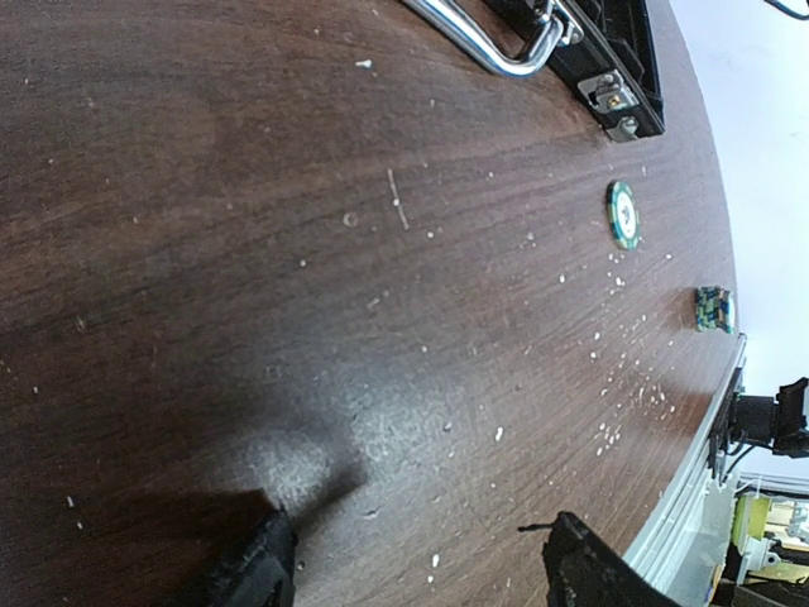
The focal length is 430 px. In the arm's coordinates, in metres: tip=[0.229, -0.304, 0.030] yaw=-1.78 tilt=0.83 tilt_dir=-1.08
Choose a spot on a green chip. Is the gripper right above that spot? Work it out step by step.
Green chip: at (625, 218)
Spot straight below the gripper: (366, 508)
Error right in the image ~ 0.166 m
Error up in the image ~ 0.118 m
Image right, in the arm's axes = (cos(yaw), sin(yaw)) = (cos(-1.78), sin(-1.78)) = (-0.208, -0.978)
Image up, in the arm's axes = (-sin(yaw), cos(yaw)) = (0.978, -0.208)
Move = error right * image right + error up * image up = 0.166 * (-0.208, -0.978) + 0.118 * (0.978, -0.208) = (0.081, -0.187) m
Target = tip + move = (0.229, -0.304) + (0.081, -0.187) = (0.310, -0.491) m
Length of the move = sqrt(0.081**2 + (-0.187)**2) = 0.204 m
Lined up (within 0.02 m)? 0.204 >= 0.02, so no
